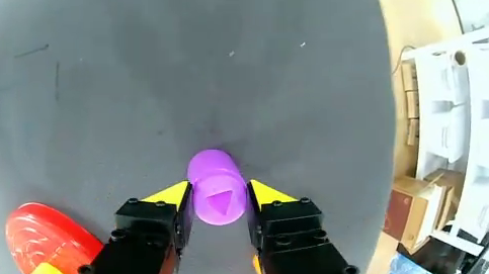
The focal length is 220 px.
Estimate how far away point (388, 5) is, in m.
1.034
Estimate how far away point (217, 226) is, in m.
0.153
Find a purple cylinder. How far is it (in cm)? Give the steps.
Position in the image: (215, 178)
Edge pixels: (193, 191), (244, 181)
Size in the image = √((244 - 193)² + (191 - 181)²) = 52 px
True size ≈ 2.7 cm
Depth = focal length × true size / size in the image = 220 × 2.7 / 52 = 11.4 cm
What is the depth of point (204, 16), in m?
0.151
